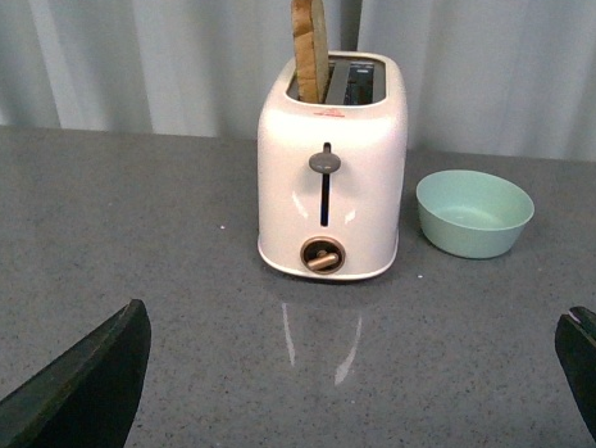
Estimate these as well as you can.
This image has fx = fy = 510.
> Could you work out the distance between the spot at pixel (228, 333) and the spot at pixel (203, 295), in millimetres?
55
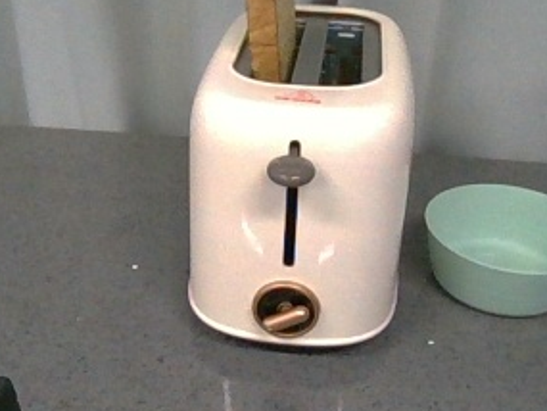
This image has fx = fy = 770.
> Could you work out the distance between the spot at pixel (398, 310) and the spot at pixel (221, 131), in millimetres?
195
